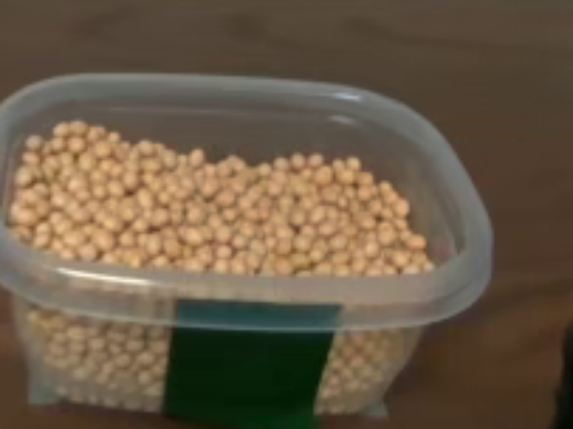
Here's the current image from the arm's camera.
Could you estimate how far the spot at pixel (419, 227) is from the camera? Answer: It's about 12.6 inches away.
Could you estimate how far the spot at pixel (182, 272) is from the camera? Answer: It's about 10.2 inches away.
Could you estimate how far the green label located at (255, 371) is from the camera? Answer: It's about 11.3 inches away.
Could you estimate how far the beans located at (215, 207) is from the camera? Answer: It's about 12.2 inches away.
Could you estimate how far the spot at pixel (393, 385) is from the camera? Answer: It's about 13.2 inches away.
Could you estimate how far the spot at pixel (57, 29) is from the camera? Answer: It's about 20.1 inches away.
